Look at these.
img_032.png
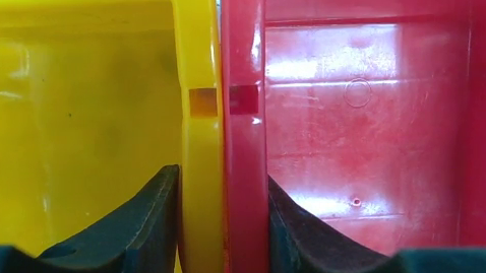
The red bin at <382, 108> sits 0.170 m from the camera.
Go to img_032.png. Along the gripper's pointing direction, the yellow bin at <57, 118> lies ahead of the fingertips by 0.029 m.
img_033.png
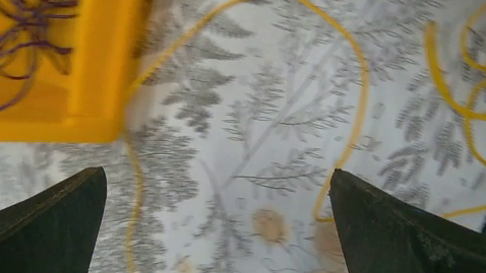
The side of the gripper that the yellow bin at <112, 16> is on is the left.
